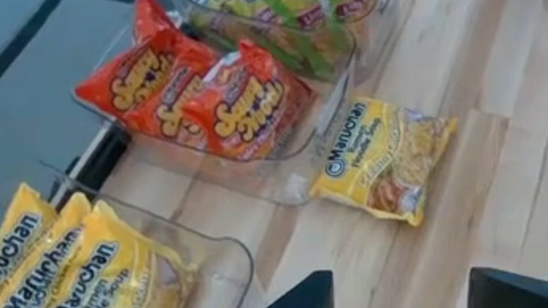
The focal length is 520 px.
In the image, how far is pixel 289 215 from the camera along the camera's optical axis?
0.53 m

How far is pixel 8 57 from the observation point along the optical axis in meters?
1.99

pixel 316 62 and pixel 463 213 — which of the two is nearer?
pixel 463 213

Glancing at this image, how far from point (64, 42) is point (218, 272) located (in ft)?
5.54

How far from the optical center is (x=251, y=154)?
53.8 centimetres

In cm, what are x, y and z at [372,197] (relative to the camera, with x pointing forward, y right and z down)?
(49.2, 9.6, 4.3)

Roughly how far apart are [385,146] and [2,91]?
173.3cm

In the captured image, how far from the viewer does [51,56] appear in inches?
76.88

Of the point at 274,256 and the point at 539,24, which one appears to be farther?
the point at 539,24

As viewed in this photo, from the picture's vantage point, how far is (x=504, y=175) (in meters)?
0.51

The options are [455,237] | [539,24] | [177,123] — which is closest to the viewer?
[455,237]

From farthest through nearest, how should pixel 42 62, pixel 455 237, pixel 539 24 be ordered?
1. pixel 42 62
2. pixel 539 24
3. pixel 455 237

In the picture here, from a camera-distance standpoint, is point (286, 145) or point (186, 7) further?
point (186, 7)

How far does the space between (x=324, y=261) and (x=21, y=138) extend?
5.021ft

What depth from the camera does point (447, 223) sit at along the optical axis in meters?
0.49

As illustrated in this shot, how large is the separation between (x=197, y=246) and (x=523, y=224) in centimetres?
32.9

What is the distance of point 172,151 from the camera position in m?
0.56

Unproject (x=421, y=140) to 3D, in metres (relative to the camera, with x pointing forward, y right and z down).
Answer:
(0.508, 0.150, -0.014)

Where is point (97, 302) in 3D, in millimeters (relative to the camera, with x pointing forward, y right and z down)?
(426, -139, 120)

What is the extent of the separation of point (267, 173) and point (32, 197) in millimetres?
218

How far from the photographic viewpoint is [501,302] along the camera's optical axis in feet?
0.27

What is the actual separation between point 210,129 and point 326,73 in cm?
17.3

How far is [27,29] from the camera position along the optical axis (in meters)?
2.06
